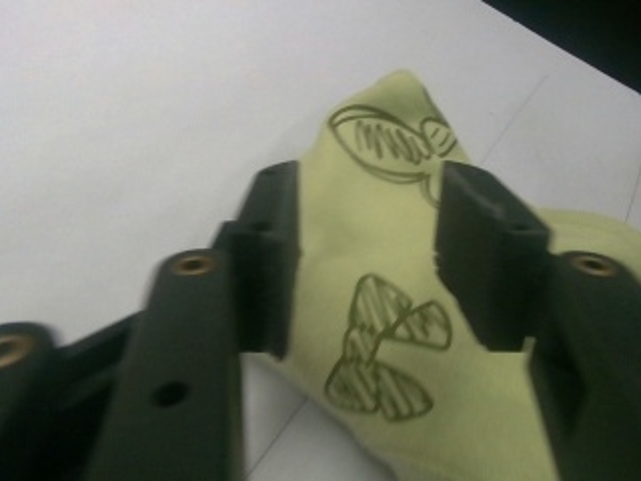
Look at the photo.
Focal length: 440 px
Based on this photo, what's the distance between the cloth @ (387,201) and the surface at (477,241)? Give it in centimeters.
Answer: 7.2
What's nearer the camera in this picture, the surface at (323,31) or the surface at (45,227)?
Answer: surface at (45,227)
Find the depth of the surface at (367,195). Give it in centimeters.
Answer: 15.9
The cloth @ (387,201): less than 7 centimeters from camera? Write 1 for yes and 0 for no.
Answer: 0
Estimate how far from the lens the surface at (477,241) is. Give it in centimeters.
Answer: 9.0
